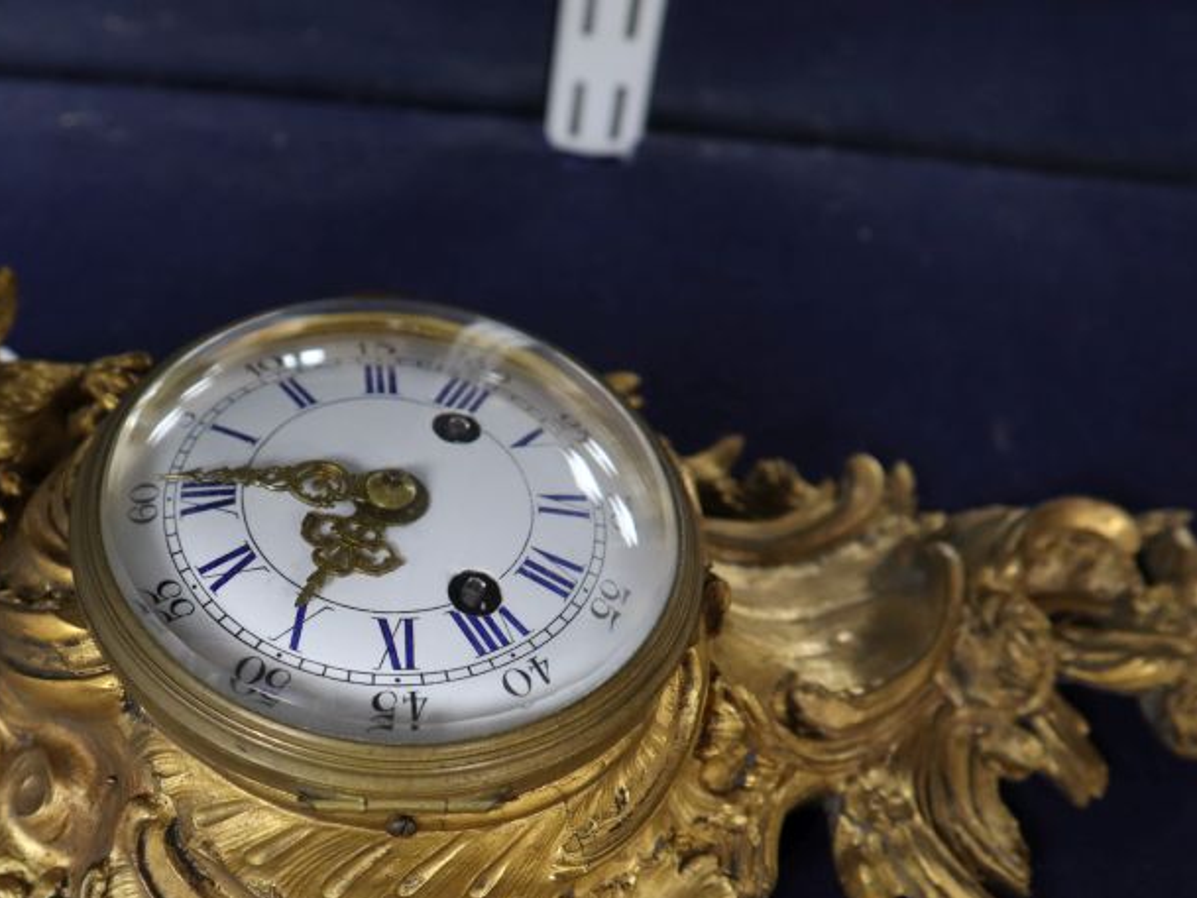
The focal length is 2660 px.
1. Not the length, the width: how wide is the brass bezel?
9.6 centimeters
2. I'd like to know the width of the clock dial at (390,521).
9.4 centimeters
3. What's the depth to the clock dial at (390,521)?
42.9 centimeters
